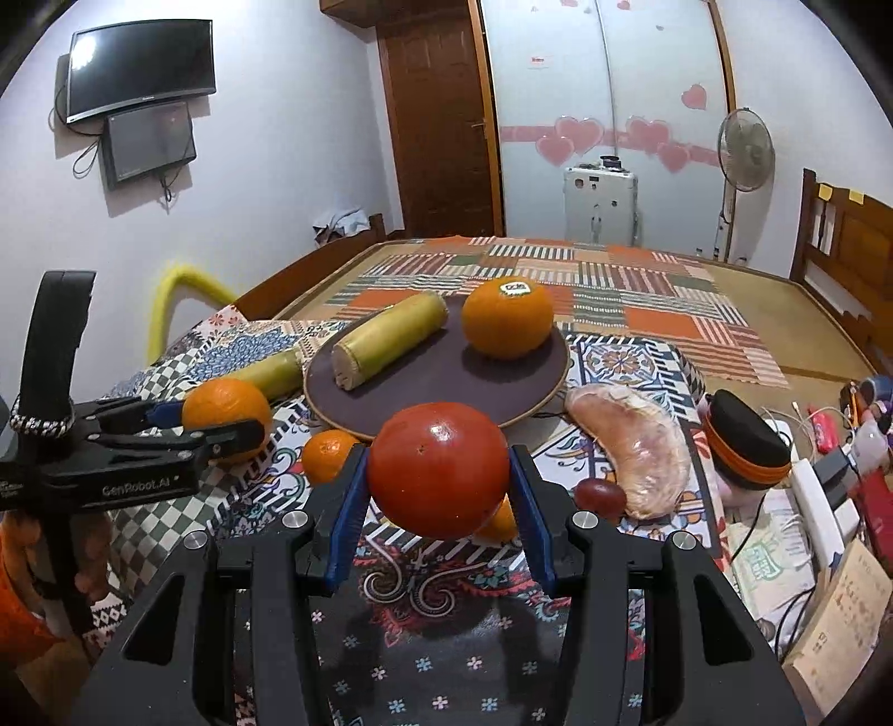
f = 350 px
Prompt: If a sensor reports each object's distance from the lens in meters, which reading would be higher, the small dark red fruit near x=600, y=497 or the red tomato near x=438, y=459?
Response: the small dark red fruit

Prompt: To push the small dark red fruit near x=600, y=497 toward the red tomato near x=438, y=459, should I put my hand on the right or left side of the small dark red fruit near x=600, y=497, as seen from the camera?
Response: right

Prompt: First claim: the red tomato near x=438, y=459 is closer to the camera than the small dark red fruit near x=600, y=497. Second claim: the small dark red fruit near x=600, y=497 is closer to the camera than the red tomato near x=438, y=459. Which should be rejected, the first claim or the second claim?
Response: the second claim

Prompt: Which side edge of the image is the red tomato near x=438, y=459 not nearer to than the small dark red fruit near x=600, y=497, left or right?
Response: right

